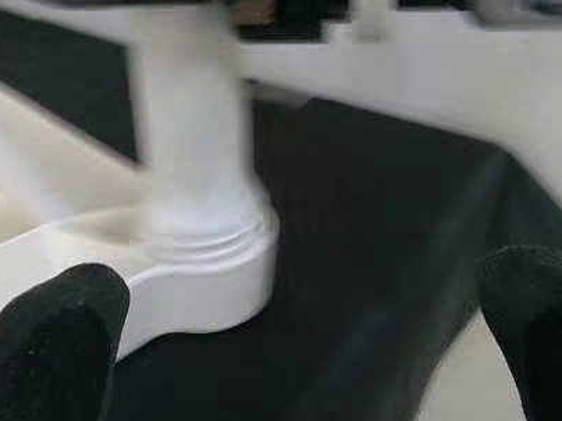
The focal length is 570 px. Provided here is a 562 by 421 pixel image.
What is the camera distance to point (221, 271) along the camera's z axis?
249 mm

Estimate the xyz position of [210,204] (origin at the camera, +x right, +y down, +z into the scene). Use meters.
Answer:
(-0.030, -0.002, 0.241)

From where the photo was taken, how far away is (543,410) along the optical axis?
3.20 inches

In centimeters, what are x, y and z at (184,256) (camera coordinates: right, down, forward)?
(-4.2, 2.0, 24.2)

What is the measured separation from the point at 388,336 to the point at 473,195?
0.476 ft

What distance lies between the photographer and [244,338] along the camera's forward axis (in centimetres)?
25.8

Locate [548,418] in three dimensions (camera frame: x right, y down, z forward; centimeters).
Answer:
(3.8, 3.0, 8.0)

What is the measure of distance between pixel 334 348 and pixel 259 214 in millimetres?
71

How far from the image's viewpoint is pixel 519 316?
0.09m

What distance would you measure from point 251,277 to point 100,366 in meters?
0.18

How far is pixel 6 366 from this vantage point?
6.5 cm

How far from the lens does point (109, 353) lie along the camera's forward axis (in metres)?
0.09

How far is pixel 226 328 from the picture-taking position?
266mm

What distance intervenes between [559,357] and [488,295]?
2.1cm

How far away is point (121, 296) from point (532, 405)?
6.6cm

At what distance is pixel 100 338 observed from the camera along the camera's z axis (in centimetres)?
8.4

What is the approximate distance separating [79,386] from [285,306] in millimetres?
203

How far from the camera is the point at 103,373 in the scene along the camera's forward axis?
0.277ft
